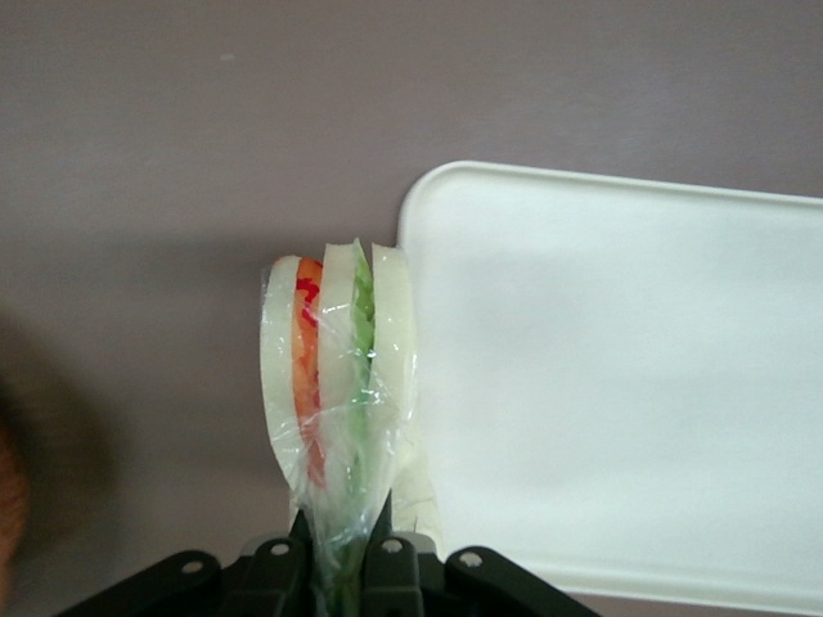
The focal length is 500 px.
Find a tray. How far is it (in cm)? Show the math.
Pixel: (621, 330)
Endpoints: (594, 593), (634, 180)
Apparent size = sqrt((634 - 594)^2 + (593 - 180)^2) = 415 px
True size: about 27.2 cm
Distance = focal length * true size / apparent size = 500 * 27.2 / 415 = 32.8 cm
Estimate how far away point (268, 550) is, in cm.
11.2
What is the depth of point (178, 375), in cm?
31.2
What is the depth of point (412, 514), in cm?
17.4
